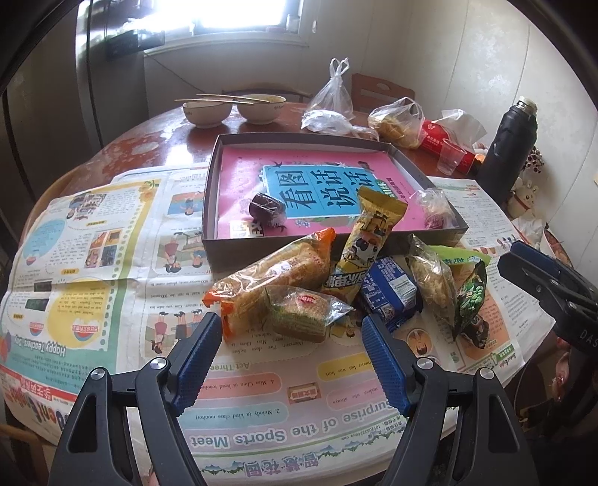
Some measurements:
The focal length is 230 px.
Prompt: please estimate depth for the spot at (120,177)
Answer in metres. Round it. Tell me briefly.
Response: The camera sees the spot at (120,177) at a depth of 0.28 metres.

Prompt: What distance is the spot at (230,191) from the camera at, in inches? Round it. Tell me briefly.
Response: The spot at (230,191) sits 10 inches from the camera.

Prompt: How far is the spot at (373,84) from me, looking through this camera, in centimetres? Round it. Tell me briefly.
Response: From the viewpoint of this photo, the spot at (373,84) is 96 centimetres away.

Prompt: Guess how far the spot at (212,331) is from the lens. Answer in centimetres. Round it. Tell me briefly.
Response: The z-distance from the camera to the spot at (212,331) is 10 centimetres.

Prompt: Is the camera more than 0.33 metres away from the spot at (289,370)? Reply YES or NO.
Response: NO

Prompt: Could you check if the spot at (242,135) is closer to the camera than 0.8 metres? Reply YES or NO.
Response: YES

